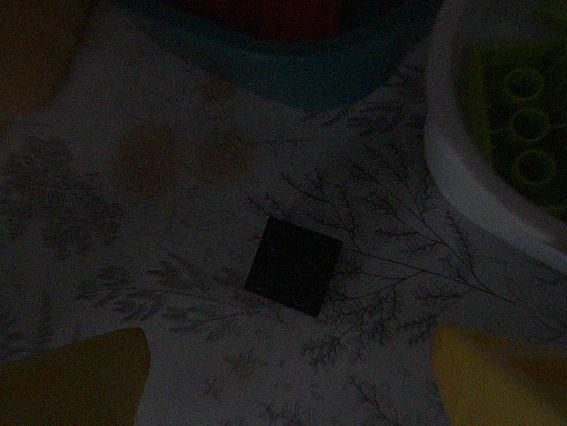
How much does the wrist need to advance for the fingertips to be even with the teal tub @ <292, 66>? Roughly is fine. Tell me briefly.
Approx. 5 cm.
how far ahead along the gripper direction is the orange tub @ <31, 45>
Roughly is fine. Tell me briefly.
Roughly 12 cm ahead of the tips.
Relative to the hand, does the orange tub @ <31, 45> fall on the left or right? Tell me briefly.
From what I can see, left.
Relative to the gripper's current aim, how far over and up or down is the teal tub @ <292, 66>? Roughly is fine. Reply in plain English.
0 cm to the right and 7 cm up in the gripper's frame.
